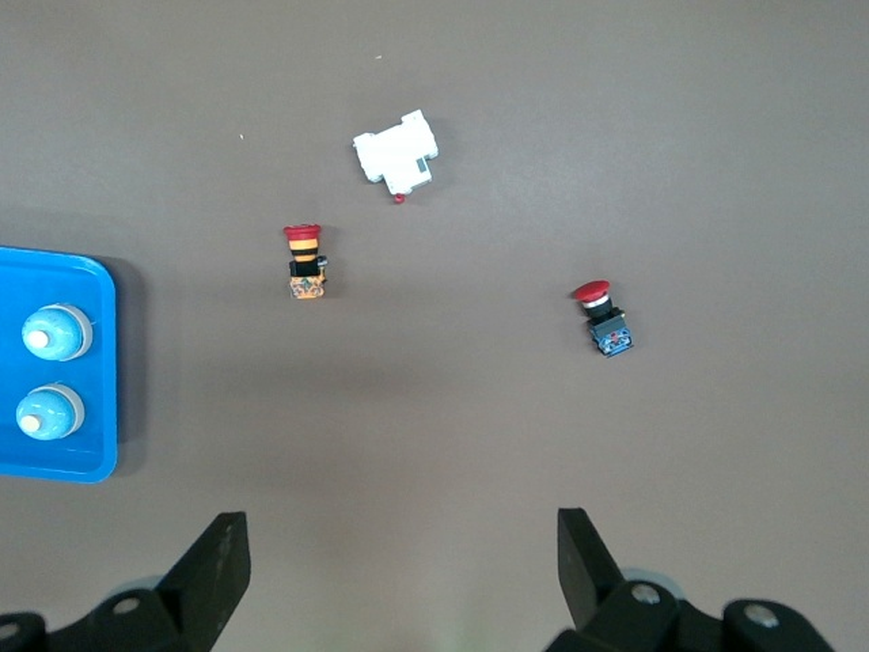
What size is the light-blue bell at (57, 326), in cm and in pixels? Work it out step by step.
True span ≈ 6.1 cm
Opposite edges: (57, 304), (57, 360)
Span in the image = 360 − 304 = 56 px
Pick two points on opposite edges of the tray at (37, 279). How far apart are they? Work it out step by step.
True span ≈ 26.4 cm
Opposite edges: (59, 253), (59, 480)
Span in the image = 480 − 253 = 227 px
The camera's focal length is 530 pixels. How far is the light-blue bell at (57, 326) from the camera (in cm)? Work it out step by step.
Depth = focal length × true span / span in the image = 530 × 6.1 / 56 = 57.7 cm
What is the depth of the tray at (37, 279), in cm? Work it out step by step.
Depth = focal length × true span / span in the image = 530 × 26.4 / 227 = 61.6 cm
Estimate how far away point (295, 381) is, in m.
0.607
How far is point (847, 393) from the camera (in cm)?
59.5
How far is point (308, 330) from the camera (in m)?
0.595
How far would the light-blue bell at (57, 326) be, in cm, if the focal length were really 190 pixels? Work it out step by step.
Depth = focal length × true span / span in the image = 190 × 6.1 / 56 = 20.7 cm
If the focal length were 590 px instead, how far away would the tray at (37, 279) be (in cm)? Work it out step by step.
Depth = focal length × true span / span in the image = 590 × 26.4 / 227 = 68.6 cm
